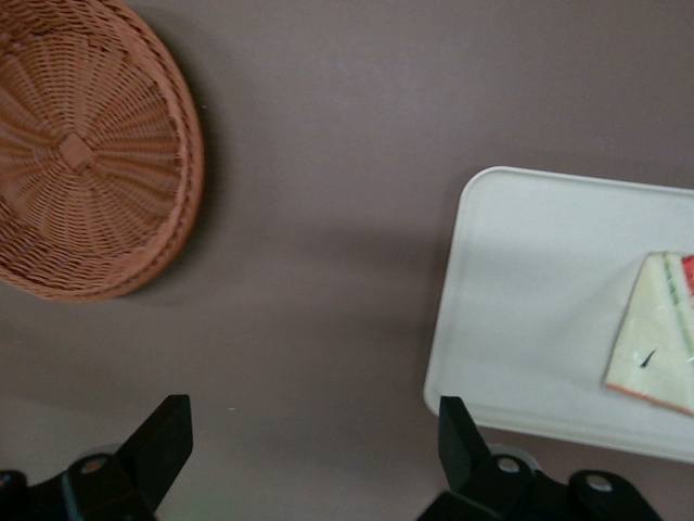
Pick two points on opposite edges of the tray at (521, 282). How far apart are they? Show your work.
Physical span: about 26.9 cm
Edge pixels: (557, 438), (590, 178)
Span in the image = sqrt((590 - 557)^2 + (438 - 178)^2) = 262 px
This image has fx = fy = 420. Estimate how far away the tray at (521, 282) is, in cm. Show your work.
Distance = focal length * physical span / span in the image = 420 * 26.9 / 262 = 43.1 cm
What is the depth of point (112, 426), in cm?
52.0
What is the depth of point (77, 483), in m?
0.099
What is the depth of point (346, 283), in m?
0.433
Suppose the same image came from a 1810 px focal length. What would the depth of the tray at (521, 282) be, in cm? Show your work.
Distance = focal length * physical span / span in the image = 1810 * 26.9 / 262 = 185.8 cm
